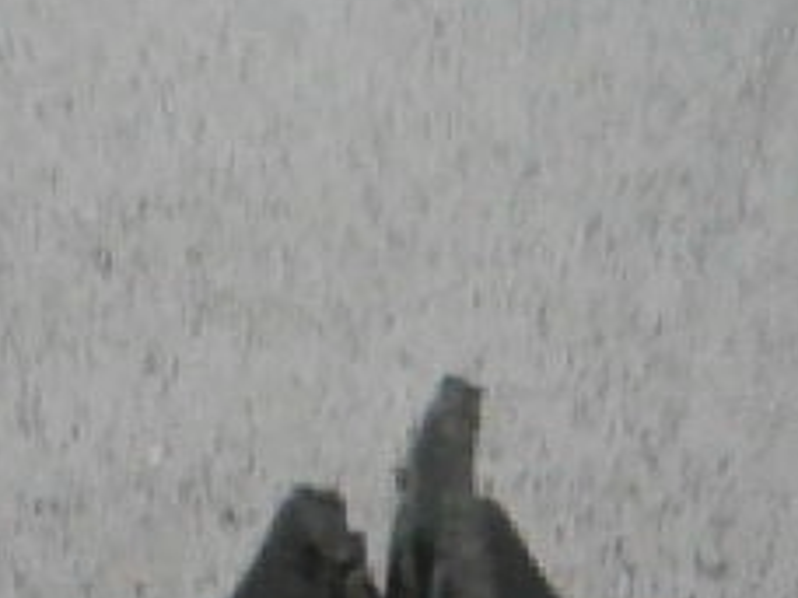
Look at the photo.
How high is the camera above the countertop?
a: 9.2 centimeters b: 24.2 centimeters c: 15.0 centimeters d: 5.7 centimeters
b
